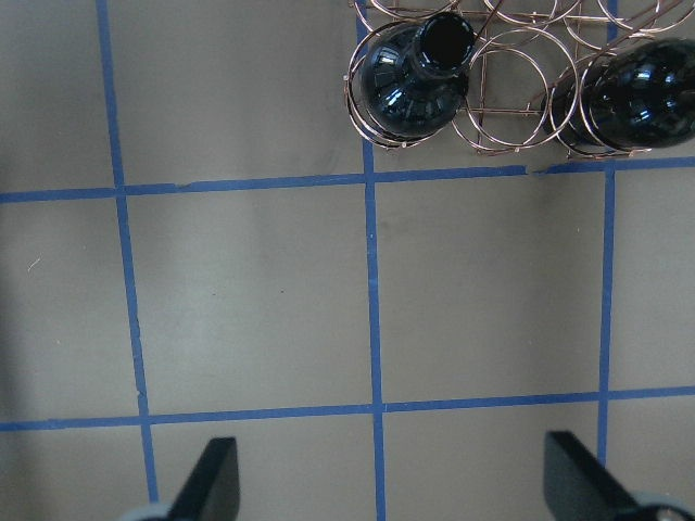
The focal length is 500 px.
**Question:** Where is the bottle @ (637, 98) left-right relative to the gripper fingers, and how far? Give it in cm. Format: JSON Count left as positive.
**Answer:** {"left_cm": -17.6}

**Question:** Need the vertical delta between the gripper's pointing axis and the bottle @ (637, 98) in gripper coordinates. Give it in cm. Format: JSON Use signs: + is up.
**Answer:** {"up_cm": 14.9}

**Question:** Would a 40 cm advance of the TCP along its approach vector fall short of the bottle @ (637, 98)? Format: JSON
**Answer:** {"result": false}

